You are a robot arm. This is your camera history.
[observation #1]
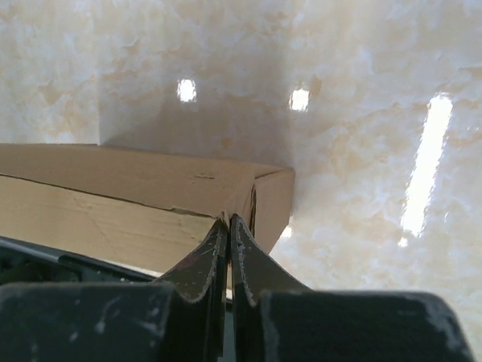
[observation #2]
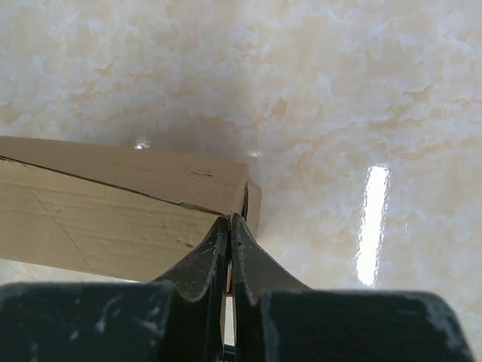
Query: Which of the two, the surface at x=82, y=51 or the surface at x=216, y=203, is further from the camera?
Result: surface at x=82, y=51
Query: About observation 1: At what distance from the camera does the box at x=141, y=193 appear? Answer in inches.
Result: 7.2
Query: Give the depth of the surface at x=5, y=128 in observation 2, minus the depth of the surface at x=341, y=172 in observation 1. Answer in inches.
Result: 2.9
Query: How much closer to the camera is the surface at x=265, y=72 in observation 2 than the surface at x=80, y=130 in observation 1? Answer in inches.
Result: 3.2
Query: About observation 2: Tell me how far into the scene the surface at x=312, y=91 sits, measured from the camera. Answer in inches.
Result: 13.1
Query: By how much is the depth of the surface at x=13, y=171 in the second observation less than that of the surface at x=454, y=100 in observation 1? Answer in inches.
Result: 3.7
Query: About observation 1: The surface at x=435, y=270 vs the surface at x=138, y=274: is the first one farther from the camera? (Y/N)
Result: N
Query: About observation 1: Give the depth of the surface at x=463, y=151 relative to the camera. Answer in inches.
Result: 11.4
